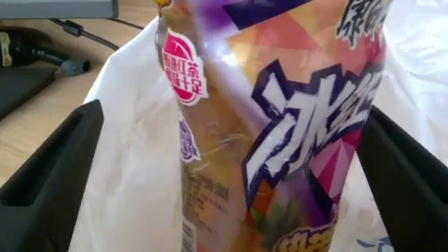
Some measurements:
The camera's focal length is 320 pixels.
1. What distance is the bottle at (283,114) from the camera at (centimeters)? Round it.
7
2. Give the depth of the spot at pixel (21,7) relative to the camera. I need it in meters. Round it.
0.32
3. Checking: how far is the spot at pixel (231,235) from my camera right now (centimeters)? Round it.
9
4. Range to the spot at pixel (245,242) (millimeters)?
92
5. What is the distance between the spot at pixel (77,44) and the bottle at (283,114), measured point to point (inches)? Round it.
20
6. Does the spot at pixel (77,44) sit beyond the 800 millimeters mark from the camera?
no
